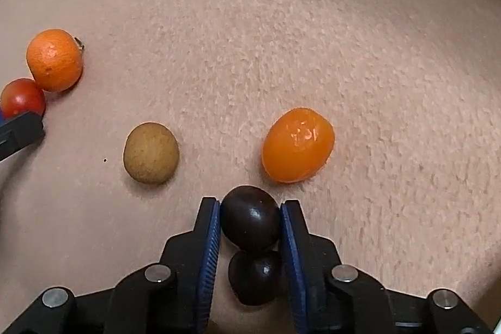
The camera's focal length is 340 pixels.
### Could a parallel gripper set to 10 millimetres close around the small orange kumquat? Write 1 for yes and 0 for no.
0

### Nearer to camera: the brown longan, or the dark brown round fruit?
The dark brown round fruit.

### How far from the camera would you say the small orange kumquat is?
115 millimetres.

